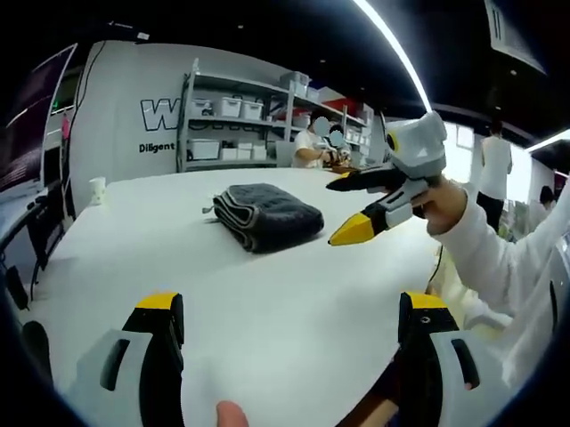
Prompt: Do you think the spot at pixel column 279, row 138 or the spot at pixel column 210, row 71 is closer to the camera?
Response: the spot at pixel column 210, row 71

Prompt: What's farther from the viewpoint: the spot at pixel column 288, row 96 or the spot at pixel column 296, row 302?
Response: the spot at pixel column 288, row 96

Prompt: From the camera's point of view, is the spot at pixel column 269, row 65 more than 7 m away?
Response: nope

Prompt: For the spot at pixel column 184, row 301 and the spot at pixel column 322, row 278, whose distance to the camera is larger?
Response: the spot at pixel column 322, row 278

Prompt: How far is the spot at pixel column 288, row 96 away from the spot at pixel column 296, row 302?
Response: around 3.19 m

